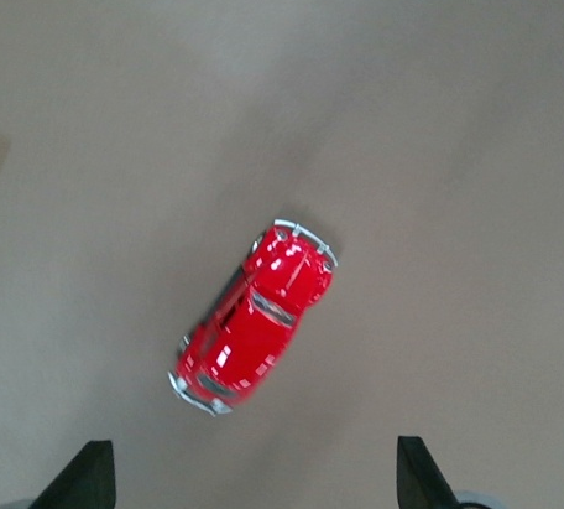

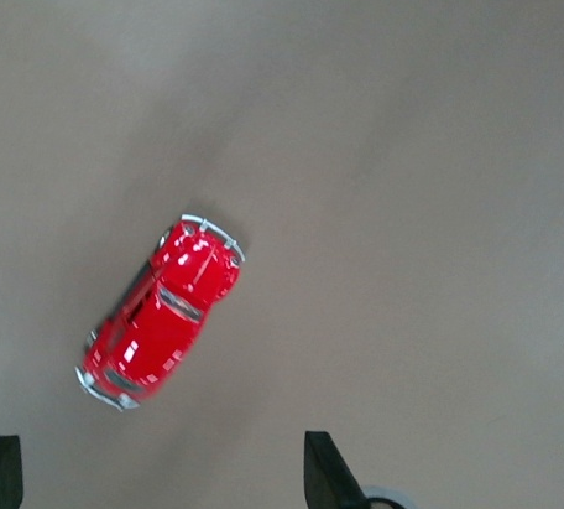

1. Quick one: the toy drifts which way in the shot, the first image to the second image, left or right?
Left.
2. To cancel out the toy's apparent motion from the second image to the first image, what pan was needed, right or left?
Right.
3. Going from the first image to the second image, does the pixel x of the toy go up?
No.
